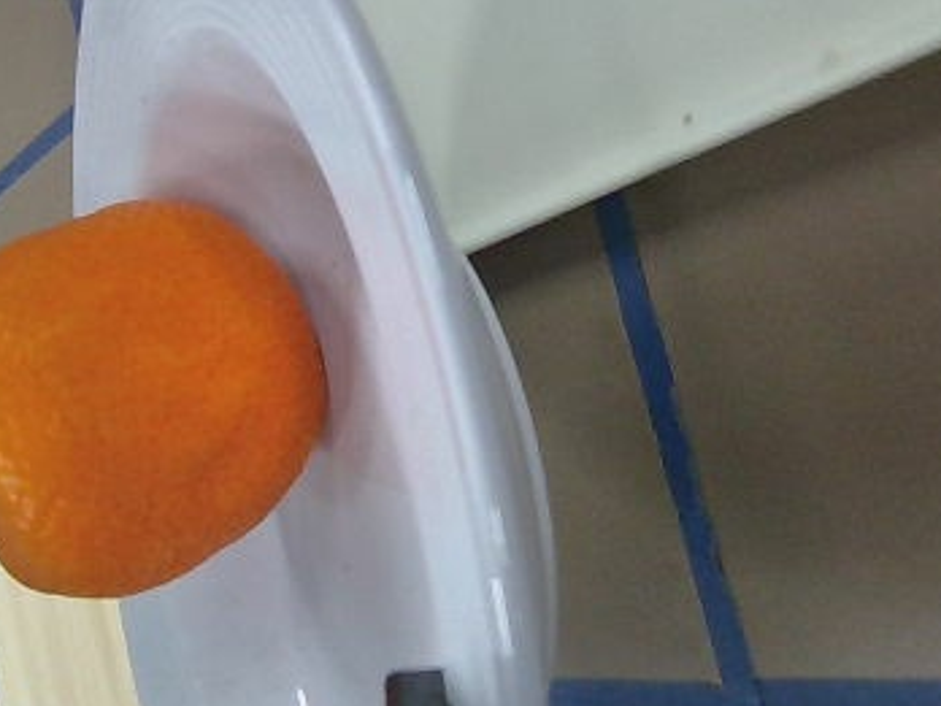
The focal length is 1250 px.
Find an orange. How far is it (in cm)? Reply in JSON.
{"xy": [120, 382], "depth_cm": 20.6}
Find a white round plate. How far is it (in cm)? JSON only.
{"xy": [233, 96], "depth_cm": 21.7}
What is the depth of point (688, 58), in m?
0.27
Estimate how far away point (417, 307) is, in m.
0.13
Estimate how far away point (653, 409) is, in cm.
29.0
